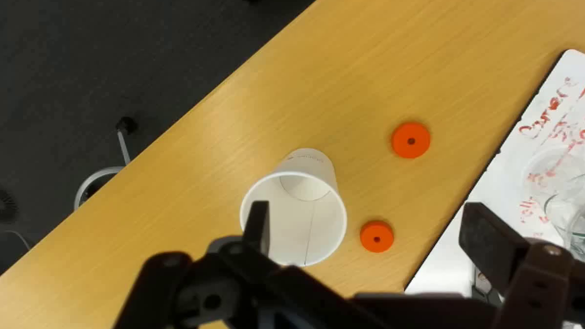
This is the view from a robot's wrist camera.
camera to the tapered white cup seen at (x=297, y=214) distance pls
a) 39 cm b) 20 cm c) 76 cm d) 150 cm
a
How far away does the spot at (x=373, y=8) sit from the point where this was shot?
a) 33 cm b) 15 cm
a
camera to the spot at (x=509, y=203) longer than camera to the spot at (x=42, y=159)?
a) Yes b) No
b
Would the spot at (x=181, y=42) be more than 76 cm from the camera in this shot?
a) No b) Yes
b
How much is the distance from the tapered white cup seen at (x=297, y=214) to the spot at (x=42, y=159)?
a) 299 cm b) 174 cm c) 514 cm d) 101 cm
b
